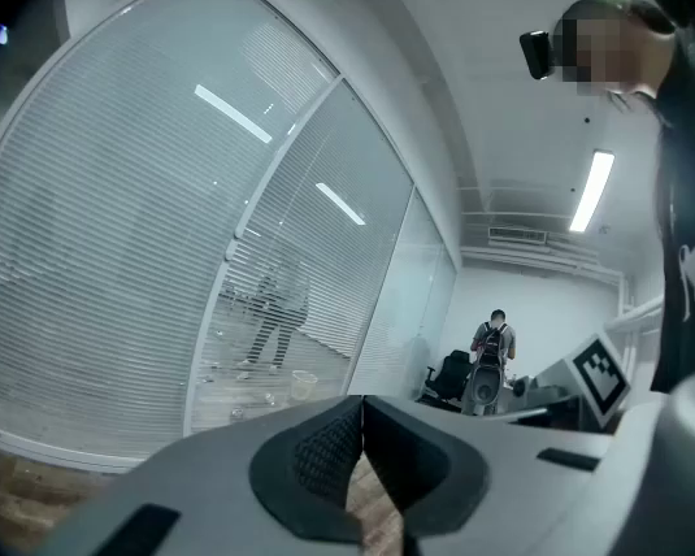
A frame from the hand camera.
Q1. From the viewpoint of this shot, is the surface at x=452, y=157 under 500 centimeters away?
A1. yes

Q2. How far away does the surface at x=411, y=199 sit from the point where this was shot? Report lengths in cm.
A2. Roughly 181.2 centimeters from the viewpoint.

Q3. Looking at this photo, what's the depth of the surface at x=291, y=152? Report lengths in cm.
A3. Depth: 90.5 centimeters.

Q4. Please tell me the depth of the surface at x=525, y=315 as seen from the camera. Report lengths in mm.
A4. Looks like 2863 millimeters.

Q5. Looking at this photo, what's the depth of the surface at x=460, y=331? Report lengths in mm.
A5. 3370 millimeters from the camera.

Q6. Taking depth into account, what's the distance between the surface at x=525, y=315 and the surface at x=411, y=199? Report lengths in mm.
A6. Best guess: 3277 millimeters.

